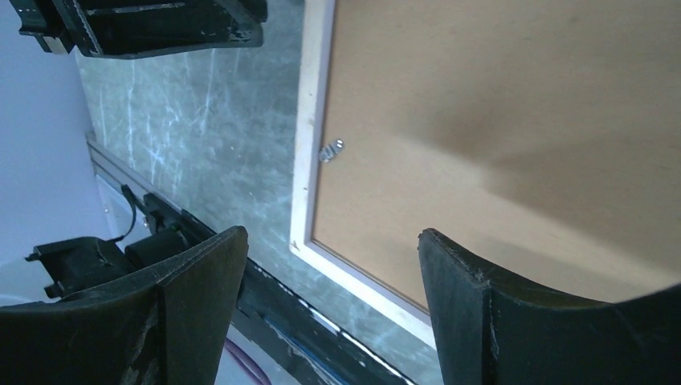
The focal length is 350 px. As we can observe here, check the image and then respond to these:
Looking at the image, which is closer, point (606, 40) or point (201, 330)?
point (201, 330)

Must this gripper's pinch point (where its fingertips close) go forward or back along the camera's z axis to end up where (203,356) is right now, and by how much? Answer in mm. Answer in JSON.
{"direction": "back", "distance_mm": 46}

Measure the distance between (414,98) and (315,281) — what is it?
18.9cm

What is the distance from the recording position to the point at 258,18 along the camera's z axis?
20.6 centimetres

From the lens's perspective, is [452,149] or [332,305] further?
[332,305]

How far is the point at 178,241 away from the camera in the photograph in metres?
0.409

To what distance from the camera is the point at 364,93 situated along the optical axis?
20.0cm

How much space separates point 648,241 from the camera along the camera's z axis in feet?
0.463

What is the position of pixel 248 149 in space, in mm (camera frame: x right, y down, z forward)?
(-85, -36, 302)

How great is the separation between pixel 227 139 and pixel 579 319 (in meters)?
0.311

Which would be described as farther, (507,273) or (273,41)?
(273,41)

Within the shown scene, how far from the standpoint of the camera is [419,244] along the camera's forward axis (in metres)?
0.148

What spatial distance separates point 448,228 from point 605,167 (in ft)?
0.262

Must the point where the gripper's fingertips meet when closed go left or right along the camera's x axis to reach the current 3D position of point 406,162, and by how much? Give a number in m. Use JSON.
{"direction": "right", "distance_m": 0.040}

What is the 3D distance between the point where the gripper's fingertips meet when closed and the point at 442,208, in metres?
0.076

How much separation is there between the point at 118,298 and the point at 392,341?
23.4cm

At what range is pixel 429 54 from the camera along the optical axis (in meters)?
0.171

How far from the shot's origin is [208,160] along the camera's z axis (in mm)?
350

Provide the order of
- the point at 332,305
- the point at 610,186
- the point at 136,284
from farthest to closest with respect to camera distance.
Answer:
the point at 332,305, the point at 610,186, the point at 136,284

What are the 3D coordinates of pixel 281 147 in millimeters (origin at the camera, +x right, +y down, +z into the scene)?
(-51, -34, 274)

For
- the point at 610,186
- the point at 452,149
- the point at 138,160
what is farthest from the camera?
the point at 138,160

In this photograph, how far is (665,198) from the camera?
0.133 meters

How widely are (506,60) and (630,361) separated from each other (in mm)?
137

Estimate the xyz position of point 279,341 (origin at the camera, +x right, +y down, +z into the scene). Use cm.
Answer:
(-7.2, 16.1, 37.1)

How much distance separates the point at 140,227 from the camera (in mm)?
519

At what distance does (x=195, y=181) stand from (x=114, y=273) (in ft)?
0.389

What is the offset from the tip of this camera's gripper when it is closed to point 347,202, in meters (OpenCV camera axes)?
(0.006, -0.011, 0.088)
